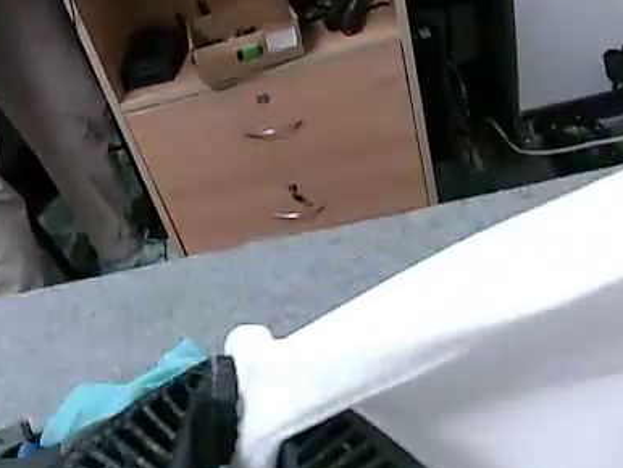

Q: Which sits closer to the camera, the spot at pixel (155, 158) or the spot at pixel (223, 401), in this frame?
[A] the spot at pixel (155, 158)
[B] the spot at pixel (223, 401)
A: B
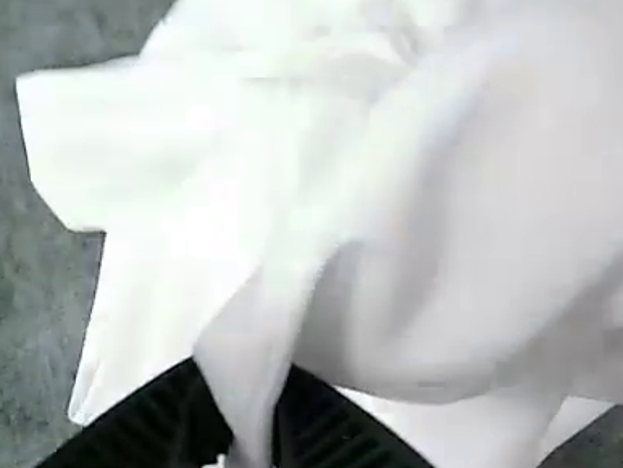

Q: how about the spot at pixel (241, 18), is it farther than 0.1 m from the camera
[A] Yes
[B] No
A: A
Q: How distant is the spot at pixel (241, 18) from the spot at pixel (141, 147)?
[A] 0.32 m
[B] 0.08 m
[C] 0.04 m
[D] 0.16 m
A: C
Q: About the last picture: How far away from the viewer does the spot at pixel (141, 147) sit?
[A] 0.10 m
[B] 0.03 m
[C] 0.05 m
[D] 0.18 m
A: D
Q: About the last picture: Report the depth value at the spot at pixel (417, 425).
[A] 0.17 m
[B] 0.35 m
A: A
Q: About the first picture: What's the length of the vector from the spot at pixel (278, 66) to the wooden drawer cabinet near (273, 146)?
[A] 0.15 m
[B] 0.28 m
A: A
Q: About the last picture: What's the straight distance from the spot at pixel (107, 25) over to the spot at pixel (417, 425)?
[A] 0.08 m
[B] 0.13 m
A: B
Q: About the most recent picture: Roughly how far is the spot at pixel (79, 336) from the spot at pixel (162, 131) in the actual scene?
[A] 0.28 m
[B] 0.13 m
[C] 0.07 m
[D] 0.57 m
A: C
